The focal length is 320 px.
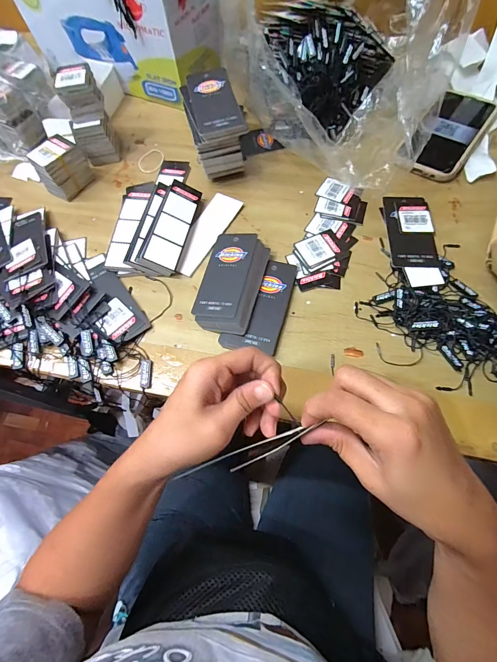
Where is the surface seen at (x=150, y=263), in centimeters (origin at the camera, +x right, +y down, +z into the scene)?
(-10.8, -7.4, 35.5)

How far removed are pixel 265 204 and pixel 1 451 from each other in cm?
138.3

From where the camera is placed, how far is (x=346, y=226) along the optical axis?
38.3 cm

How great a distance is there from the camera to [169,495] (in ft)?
1.589

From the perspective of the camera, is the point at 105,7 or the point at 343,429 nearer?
the point at 343,429

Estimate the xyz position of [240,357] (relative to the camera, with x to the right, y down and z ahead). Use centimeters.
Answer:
(-0.5, 1.8, 21.7)

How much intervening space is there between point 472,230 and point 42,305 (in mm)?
479

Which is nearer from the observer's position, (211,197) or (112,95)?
(211,197)

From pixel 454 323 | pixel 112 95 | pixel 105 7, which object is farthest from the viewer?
pixel 112 95

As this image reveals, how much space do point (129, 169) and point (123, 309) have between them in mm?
227

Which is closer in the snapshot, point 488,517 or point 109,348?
point 488,517

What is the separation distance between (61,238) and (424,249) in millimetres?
426

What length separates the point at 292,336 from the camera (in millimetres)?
329

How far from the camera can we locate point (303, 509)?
1.479ft

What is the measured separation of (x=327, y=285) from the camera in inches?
13.89

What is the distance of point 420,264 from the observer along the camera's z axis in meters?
0.347

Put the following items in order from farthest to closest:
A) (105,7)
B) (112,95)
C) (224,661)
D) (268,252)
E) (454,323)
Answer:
(112,95) → (105,7) → (268,252) → (454,323) → (224,661)

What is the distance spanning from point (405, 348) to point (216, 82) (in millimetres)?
372

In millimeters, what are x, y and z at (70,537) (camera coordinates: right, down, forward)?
(-135, 157, 245)

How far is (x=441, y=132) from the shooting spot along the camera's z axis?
419 mm

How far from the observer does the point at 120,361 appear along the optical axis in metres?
0.328

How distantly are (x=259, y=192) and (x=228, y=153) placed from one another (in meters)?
0.060

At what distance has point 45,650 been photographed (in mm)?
208
